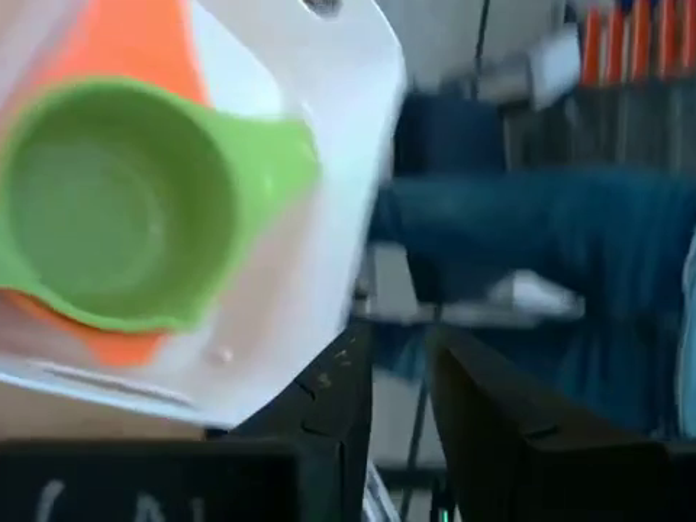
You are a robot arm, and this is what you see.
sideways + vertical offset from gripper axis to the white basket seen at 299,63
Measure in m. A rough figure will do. 0.04m to the left, 0.07m up
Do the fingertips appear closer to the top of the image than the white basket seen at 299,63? no
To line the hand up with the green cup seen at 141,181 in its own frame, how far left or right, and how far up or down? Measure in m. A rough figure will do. 0.10m to the left, 0.02m up
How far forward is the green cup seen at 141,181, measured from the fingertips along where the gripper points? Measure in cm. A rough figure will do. 9cm
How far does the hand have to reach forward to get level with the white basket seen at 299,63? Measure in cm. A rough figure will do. 19cm
